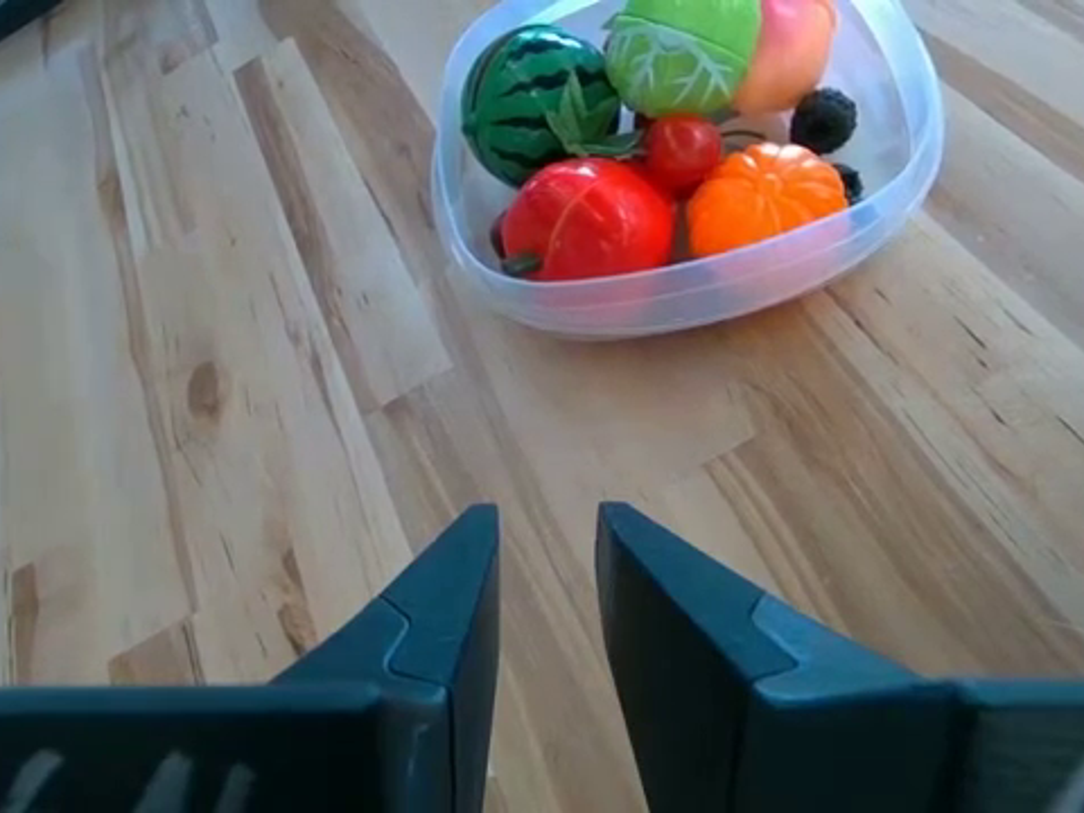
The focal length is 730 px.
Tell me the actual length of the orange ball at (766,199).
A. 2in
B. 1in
A
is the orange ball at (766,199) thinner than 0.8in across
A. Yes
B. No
B
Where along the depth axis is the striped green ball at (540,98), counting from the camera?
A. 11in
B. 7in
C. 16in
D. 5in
A
